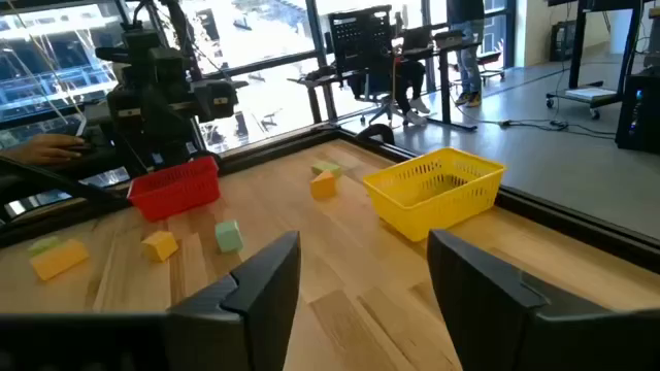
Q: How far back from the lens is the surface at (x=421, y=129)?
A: 352.8 centimetres.
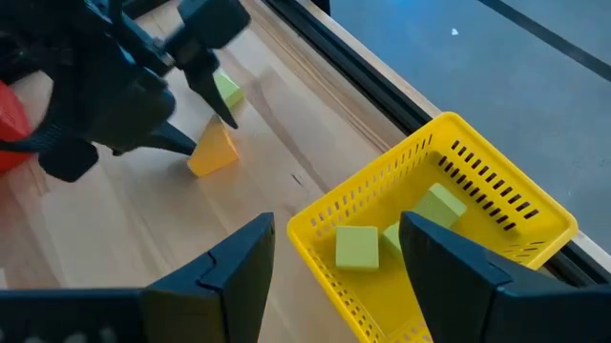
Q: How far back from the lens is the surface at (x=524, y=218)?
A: 22.1 centimetres.
